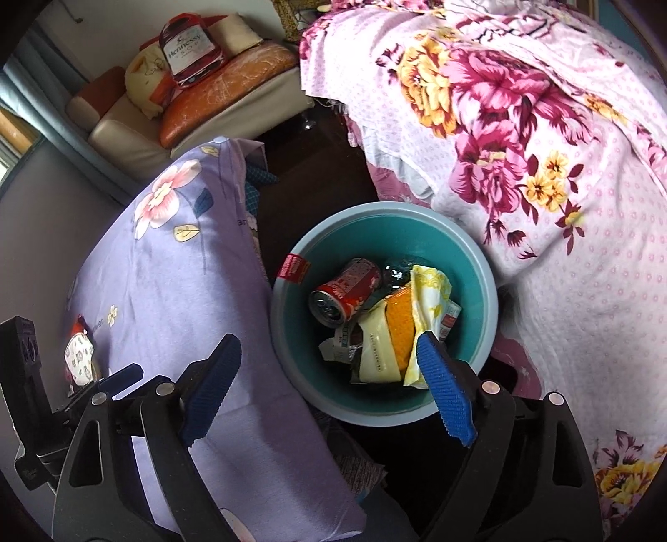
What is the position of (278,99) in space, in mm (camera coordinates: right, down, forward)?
(-202, -672, 841)

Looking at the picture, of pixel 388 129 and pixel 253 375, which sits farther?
pixel 388 129

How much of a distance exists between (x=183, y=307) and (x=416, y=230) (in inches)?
10.99

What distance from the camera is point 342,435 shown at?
277 mm

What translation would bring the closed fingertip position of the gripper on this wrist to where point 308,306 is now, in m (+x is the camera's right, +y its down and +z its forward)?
(-0.027, 0.010, 0.190)

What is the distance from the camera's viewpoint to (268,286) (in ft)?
1.014

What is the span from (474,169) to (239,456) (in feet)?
1.145

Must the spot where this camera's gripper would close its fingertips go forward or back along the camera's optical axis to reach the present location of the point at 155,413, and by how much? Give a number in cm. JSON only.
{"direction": "back", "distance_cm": 7.5}

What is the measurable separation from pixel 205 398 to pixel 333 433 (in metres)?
0.247

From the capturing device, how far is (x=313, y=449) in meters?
0.178

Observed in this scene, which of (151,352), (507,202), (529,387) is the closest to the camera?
(507,202)

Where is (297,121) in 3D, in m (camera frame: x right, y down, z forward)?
(-0.151, -0.703, 1.071)

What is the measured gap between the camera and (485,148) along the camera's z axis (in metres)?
0.187

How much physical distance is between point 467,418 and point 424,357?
44mm

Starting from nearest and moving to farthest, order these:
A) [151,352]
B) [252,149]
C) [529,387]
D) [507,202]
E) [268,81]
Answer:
[507,202]
[151,352]
[529,387]
[252,149]
[268,81]

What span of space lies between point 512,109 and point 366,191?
2.470 feet

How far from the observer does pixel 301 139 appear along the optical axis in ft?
3.599

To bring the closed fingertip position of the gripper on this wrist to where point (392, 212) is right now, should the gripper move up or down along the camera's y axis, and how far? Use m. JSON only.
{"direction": "up", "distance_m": 0.100}

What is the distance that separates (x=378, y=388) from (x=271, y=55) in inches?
43.97

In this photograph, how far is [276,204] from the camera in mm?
1011

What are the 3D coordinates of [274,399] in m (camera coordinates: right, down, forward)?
(-0.046, 0.109, 0.193)

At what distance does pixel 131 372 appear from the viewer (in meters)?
0.183

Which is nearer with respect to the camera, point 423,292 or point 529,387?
point 423,292

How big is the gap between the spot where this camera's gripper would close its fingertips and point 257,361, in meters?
0.110

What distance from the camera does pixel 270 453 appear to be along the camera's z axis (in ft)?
0.533

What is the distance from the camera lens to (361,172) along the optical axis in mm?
922

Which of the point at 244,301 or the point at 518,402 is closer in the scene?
the point at 518,402
